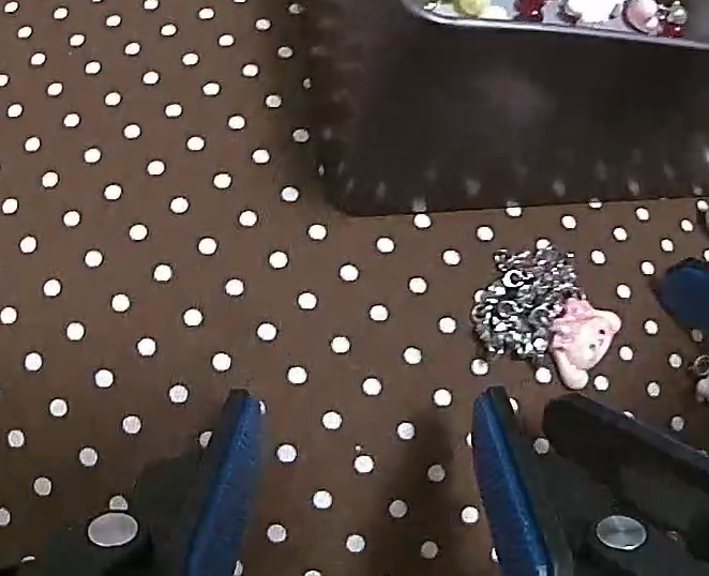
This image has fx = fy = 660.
From the viewpoint of this photo, the point at <658, 470> is 11.5 centimetres away.
Along the camera's viewing axis, the point at <255, 42> is 17.2 centimetres out.
Relative to the camera, the point at <53, 442> sits at a depth of 12.7 centimetres.
Given the point at <57, 119> and the point at <44, 376>, the farther one from the lens is the point at <57, 119>.
Measured point to point, the point at <255, 42> and the point at <44, 376> are 10.4 centimetres apart.
From the look of it, the point at <379, 87> is 11.6 centimetres from the camera.
